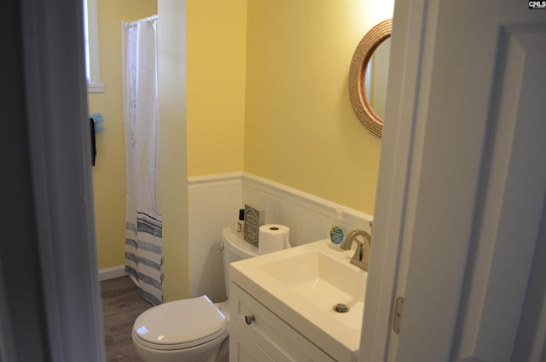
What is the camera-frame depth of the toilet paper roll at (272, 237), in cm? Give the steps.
Edges: (258, 239), (289, 239)
Actual size across the view ~ 14.0 cm
Apparent size = 289 - 258 = 31 px
Focal length ~ 410 px
Depth = focal length * actual size / apparent size = 410 * 14.0 / 31 = 185.2 cm
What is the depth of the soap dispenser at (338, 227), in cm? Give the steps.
Edges: (342, 210), (333, 244)
Actual size across the view ~ 14.3 cm
Apparent size = sqrt((342 - 333)**2 + (244 - 210)**2) = 35 px
Depth = focal length * actual size / apparent size = 410 * 14.3 / 35 = 167.5 cm
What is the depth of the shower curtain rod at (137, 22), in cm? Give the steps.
Edges: (122, 23), (157, 19)
Actual size across the view ~ 22.1 cm
Apparent size = sqrt((157 - 122)**2 + (23 - 19)**2) = 35 px
Depth = focal length * actual size / apparent size = 410 * 22.1 / 35 = 258.9 cm
